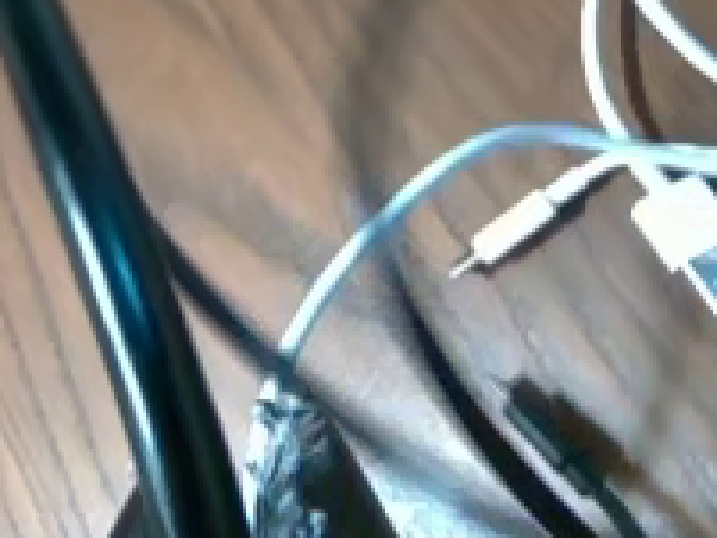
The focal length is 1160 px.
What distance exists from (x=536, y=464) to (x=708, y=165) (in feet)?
0.210

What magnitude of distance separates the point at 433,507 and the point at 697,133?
0.286 feet

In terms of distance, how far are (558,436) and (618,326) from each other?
0.023m

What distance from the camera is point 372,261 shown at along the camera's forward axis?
250mm

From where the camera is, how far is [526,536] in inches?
8.85

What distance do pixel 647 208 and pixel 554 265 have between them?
21 millimetres

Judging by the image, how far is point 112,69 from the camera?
0.966ft

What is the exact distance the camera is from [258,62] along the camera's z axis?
274mm

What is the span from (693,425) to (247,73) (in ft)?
0.416

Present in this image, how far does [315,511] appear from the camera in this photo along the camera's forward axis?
0.081m

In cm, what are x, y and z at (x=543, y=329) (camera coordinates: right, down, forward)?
(3.5, 1.1, 23.1)

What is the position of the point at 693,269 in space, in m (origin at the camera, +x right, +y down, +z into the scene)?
(0.060, -0.001, 0.219)

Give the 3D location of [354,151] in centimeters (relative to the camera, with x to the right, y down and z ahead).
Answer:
(-0.1, -2.6, 25.7)

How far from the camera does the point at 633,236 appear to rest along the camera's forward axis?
22.7cm

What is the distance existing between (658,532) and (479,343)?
0.046 metres

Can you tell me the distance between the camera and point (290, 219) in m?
0.261

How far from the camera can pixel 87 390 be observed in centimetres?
27.6

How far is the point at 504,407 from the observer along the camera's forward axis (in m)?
0.231
